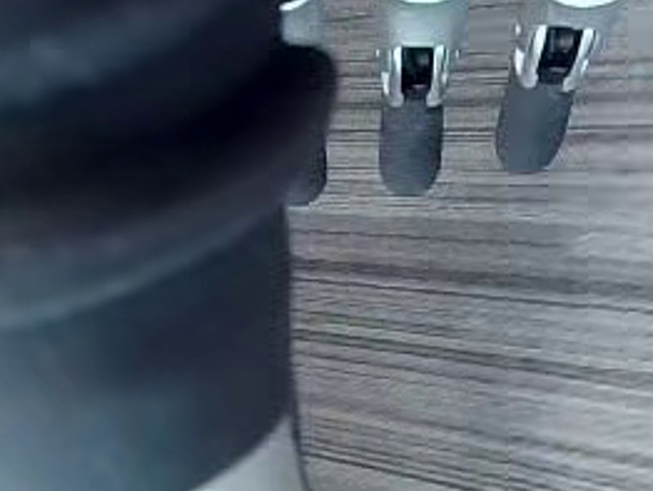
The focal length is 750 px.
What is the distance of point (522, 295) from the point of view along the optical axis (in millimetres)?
622

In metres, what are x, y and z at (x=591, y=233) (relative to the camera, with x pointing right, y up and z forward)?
(0.204, 0.008, 0.592)

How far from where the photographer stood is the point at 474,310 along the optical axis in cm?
64.4

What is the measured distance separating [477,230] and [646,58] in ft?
0.570

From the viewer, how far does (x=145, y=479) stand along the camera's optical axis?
0.051 meters

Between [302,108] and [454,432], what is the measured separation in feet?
2.089

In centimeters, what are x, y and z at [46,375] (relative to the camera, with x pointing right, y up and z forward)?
(-1.7, -0.8, 4.6)

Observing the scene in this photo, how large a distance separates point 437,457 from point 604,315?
19.6cm

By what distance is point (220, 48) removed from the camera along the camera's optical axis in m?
0.050

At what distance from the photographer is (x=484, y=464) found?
0.646m

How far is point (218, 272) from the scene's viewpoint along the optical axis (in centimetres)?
5.1

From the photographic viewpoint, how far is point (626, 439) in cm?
58.7

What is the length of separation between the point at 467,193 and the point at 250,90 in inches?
23.65

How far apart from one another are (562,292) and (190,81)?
59.3 centimetres

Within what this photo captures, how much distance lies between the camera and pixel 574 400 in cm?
60.5

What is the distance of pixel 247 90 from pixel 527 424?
24.41 inches

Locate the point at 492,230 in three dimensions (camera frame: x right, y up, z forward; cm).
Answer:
(13.6, 1.1, 63.2)

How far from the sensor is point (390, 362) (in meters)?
0.687
